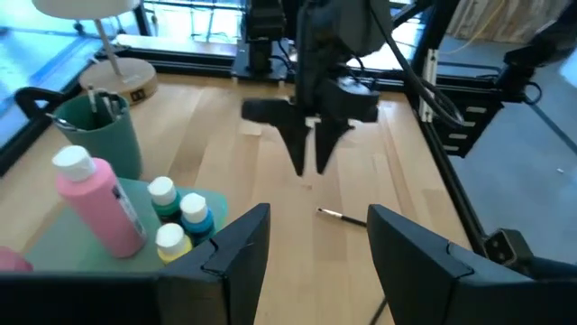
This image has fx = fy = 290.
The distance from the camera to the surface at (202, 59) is 70.2 cm.
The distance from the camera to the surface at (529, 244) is 145.8 cm.
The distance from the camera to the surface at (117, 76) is 59.0 cm.
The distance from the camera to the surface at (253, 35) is 59.6 cm.
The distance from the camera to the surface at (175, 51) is 70.7 cm.
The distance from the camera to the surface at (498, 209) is 159.0 cm.
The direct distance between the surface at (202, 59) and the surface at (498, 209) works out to 169.3 cm.
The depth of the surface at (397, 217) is 9.1 cm.
